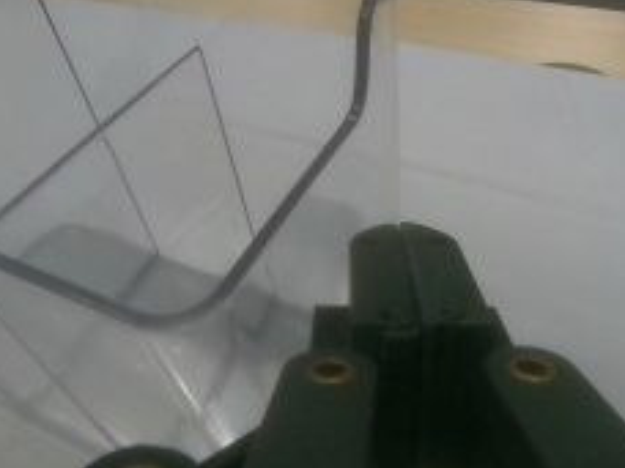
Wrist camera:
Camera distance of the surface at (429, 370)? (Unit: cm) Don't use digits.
seven centimetres
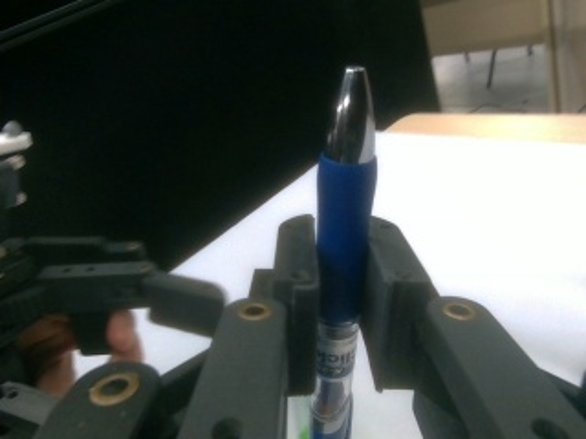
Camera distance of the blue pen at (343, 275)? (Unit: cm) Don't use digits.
nine centimetres
